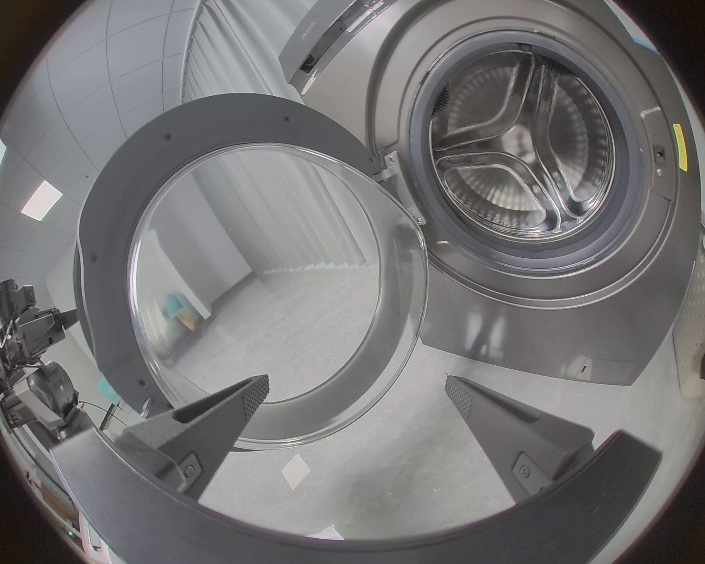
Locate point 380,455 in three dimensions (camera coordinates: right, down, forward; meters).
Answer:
(0.068, 0.419, 0.360)

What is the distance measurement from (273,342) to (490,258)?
1128 millimetres

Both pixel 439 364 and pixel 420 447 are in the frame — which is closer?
pixel 420 447

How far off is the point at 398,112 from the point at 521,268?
0.30 m

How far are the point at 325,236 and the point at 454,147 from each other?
1.08 meters

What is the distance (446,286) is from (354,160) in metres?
0.28

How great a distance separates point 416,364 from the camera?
1.772ft

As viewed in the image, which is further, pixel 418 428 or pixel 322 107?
pixel 418 428

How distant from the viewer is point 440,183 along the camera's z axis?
0.966 feet

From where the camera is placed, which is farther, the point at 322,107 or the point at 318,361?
the point at 318,361

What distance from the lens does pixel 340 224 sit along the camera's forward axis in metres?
1.16

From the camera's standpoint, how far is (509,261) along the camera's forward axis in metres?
0.25

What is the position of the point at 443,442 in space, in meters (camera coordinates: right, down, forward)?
(0.202, 0.361, 0.324)

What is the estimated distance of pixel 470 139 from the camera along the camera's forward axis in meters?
0.37

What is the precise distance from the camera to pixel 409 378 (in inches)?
20.20

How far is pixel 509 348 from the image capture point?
12.98 inches

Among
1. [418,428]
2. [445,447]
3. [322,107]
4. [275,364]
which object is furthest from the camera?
[275,364]

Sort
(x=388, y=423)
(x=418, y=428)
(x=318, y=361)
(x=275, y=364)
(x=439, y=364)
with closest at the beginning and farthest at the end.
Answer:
1. (x=418, y=428)
2. (x=388, y=423)
3. (x=439, y=364)
4. (x=318, y=361)
5. (x=275, y=364)

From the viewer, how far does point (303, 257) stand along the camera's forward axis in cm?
180.3

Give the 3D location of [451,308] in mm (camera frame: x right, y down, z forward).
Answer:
(213, 57, 384)

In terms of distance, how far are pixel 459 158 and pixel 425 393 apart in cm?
63.6

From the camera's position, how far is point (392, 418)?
435 mm

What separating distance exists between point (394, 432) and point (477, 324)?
33.3cm
